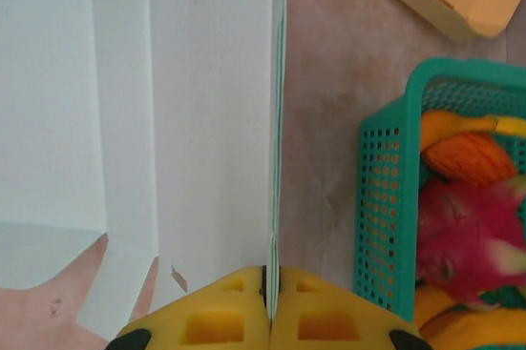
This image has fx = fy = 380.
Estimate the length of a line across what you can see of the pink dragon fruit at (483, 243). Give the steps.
Actual size ≈ 11.1 cm
Endpoints: (480, 187), (487, 308)
Size in pixels = √((487 - 480)² + (308 - 187)²) = 121 px
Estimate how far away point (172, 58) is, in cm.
15.3
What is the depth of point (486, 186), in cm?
33.7
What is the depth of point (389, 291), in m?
0.29
